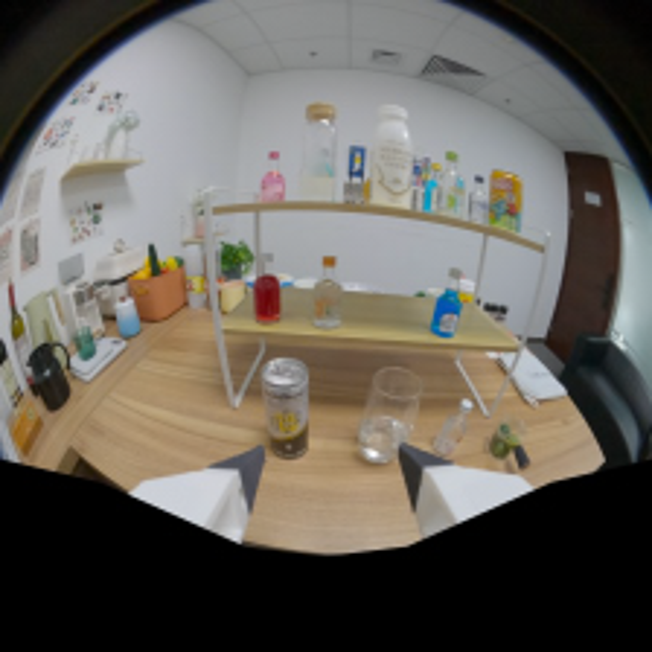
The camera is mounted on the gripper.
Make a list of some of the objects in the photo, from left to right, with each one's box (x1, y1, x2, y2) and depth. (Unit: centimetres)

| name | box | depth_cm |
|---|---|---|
| orange basket | [128, 268, 186, 320] | 66.0 |
| two-tier shelf rack | [204, 195, 550, 416] | 39.3 |
| red liquid bottle | [253, 274, 279, 323] | 33.6 |
| pink bottle | [262, 151, 285, 204] | 36.0 |
| beverage can | [262, 358, 309, 460] | 26.3 |
| glass jar | [300, 102, 338, 201] | 26.4 |
| small clear glass bottle | [314, 256, 343, 329] | 33.0 |
| clear drinking glass | [358, 367, 422, 463] | 27.1 |
| white bottle | [370, 105, 413, 210] | 23.6 |
| blue liquid bottle | [431, 268, 463, 338] | 32.8 |
| white bottle | [434, 399, 474, 457] | 31.1 |
| white bottle | [440, 151, 457, 218] | 25.5 |
| white bottle | [469, 175, 489, 224] | 33.7 |
| beverage can | [489, 169, 521, 233] | 24.1 |

